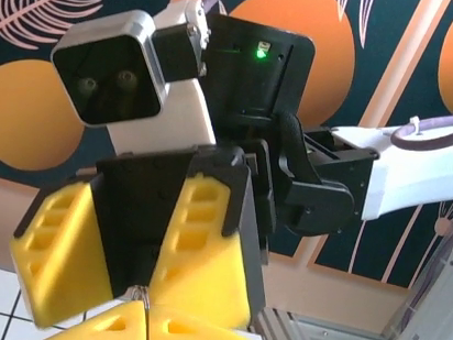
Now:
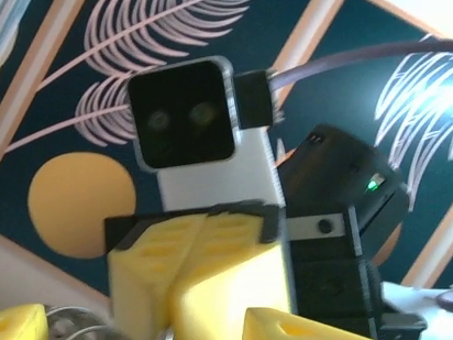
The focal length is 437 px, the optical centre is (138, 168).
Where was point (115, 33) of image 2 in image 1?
out of view
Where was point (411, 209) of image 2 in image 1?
[364, 45]
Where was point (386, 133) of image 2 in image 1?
out of view
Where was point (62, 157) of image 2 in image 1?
out of view
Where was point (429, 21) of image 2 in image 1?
out of view
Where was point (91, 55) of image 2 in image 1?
out of view
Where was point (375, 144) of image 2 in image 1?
out of view
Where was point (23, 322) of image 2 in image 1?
on the gripper
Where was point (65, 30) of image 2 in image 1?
out of view
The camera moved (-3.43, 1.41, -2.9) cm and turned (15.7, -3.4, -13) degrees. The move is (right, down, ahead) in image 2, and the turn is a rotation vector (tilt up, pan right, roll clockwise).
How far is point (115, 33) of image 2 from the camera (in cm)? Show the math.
Same point in image 1: out of view, so can't triangulate
Estimated depth ≈ 68.5 cm
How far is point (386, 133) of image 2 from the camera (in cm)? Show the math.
Same point in image 1: out of view, so can't triangulate
Estimated depth ≈ 66.6 cm
